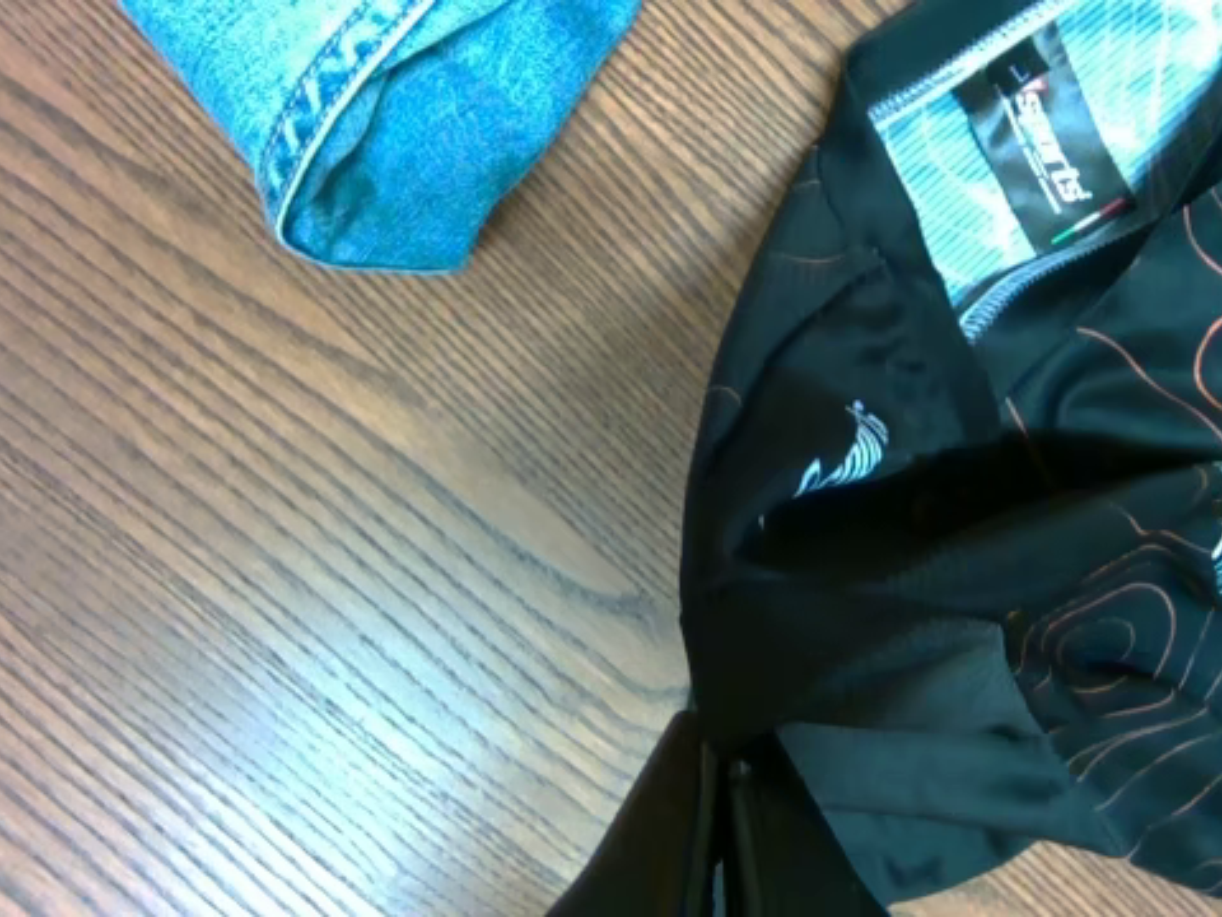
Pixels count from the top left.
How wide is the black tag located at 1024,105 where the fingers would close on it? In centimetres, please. 2.8
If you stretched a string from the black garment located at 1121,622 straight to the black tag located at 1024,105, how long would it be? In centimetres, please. 13.9
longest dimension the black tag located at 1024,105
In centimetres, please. 5.0
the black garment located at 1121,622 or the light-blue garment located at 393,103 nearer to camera light-blue garment
